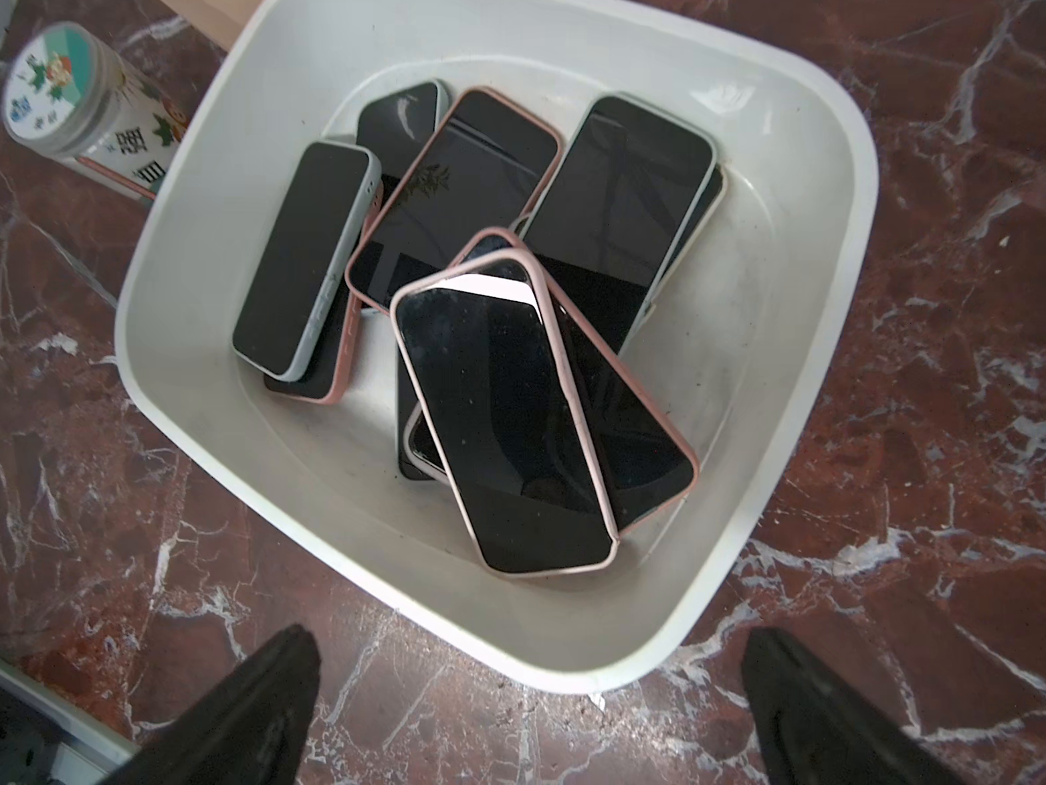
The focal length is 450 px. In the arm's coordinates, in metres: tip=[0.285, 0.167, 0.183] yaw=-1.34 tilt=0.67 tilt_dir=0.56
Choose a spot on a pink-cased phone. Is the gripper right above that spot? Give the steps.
Pink-cased phone: pixel (519, 256)
Going straight down, the gripper lands at: (599, 543)
Offset right in the picture ~ -0.026 m
Offset up in the picture ~ 0.116 m
Picture right, in the arm's axes = (cos(yaw), sin(yaw)) = (cos(-1.34), sin(-1.34)) = (0.229, -0.973)
Picture up, in the arm's axes = (-sin(yaw), cos(yaw)) = (0.973, 0.229)
Move = offset right * picture right + offset up * picture up = -0.026 * (0.229, -0.973) + 0.116 * (0.973, 0.229) = (0.107, 0.052) m
New position = tip + move = (0.285, 0.167) + (0.107, 0.052) = (0.392, 0.219) m
Distance to move = sqrt(0.107**2 + 0.052**2) = 0.119 m
Lined up (within 0.02 m)? 0.119 >= 0.02, so no
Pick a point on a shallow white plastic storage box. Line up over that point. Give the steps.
Shallow white plastic storage box: pixel (729, 351)
Going straight down, the gripper lands at: (599, 543)
Offset right in the picture ~ 0.071 m
Offset up in the picture ~ 0.095 m
Picture right, in the arm's axes = (cos(yaw), sin(yaw)) = (cos(-1.34), sin(-1.34)) = (0.229, -0.973)
Picture up, in the arm's axes = (-sin(yaw), cos(yaw)) = (0.973, 0.229)
Move = offset right * picture right + offset up * picture up = 0.071 * (0.229, -0.973) + 0.095 * (0.973, 0.229) = (0.109, -0.047) m
New position = tip + move = (0.285, 0.167) + (0.109, -0.047) = (0.394, 0.120) m
Distance to move = sqrt(0.109**2 + (-0.047)**2) = 0.119 m
Lined up before moving (within 0.02 m)? 0.119 >= 0.02, so no
